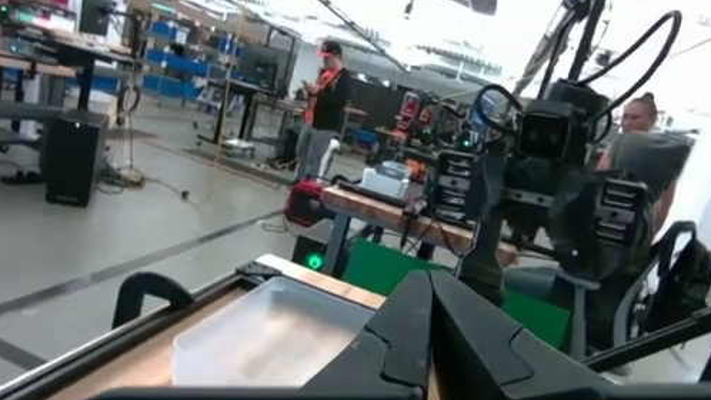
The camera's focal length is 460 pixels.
Operator: Camera distance of the point at (x=143, y=246)? Reply in plain English.
Robot: Roughly 2.9m.
Operator: From the camera's viewpoint, is the point at (x=104, y=260) closer in than the point at (x=449, y=153)?
Robot: No
Operator: The point at (x=157, y=232) vs the point at (x=301, y=250), which is nearer the lens? Reply in plain English.
Robot: The point at (x=301, y=250) is in front.
Operator: What depth would a depth sensor at the camera report for the point at (x=137, y=193)? Reply in plain English.
Robot: Estimated at 3.8m.
